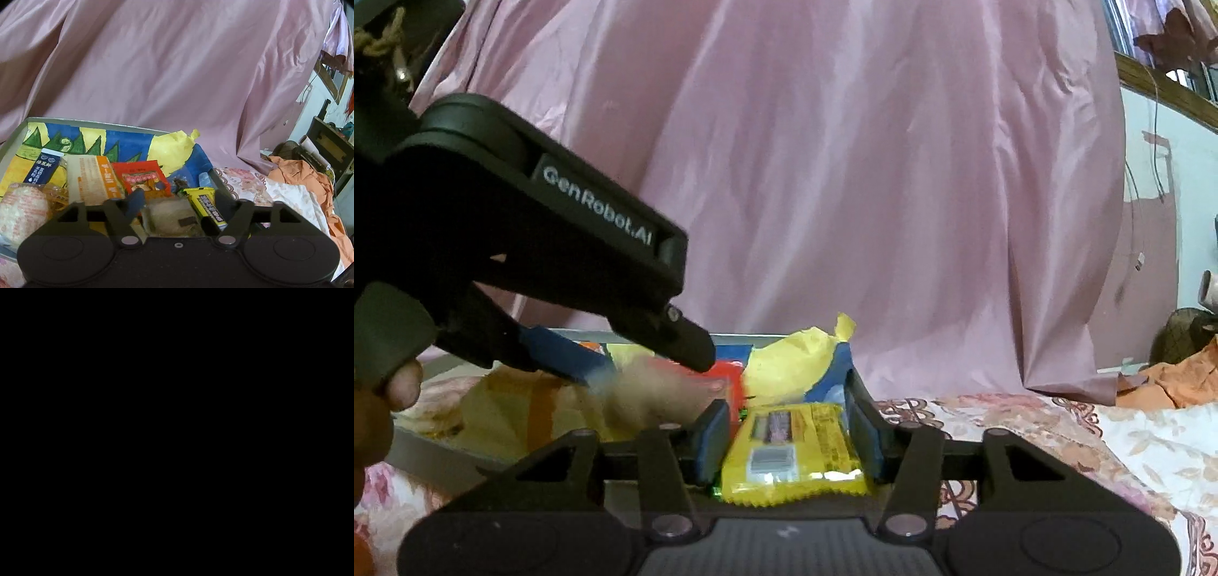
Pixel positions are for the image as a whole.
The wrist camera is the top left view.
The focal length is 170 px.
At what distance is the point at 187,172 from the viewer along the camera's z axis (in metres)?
0.303

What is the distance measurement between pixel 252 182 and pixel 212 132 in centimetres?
23.2

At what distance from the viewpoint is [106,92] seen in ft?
1.071

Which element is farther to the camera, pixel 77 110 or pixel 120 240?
pixel 77 110

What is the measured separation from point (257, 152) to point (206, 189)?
467mm

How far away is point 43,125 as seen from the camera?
0.771 feet

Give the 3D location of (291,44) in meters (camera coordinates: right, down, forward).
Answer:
(0.397, -0.379, 0.387)

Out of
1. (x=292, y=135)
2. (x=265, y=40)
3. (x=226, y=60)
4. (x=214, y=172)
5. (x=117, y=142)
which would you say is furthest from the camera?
(x=292, y=135)

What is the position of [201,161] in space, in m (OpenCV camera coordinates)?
(0.041, 0.016, 0.305)

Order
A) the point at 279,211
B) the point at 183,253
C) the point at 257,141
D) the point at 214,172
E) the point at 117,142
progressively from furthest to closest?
the point at 257,141 → the point at 117,142 → the point at 214,172 → the point at 279,211 → the point at 183,253

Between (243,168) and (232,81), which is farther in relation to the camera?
(243,168)

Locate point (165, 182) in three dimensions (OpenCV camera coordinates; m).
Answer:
(-0.021, 0.044, 0.249)

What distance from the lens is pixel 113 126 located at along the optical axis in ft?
0.995

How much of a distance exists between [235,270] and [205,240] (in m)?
0.019

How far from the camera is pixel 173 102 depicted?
376 mm

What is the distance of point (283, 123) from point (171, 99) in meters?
0.571

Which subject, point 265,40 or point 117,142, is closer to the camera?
point 117,142

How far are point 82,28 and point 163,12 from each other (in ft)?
0.618

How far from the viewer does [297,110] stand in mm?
692

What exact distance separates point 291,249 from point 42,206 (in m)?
0.192

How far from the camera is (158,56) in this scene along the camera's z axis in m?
0.316

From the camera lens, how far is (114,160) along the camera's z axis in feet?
0.892

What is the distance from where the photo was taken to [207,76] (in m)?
0.364
